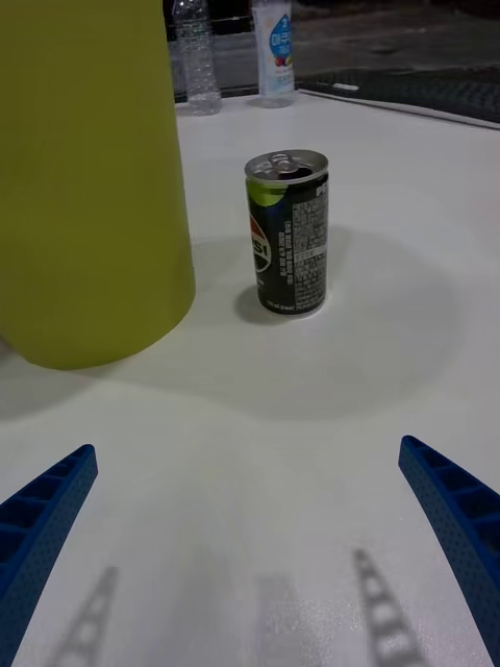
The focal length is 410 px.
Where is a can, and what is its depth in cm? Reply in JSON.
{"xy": [286, 202], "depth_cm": 24.2}
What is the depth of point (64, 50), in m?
0.174
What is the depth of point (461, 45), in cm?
430.3
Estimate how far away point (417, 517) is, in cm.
19.0
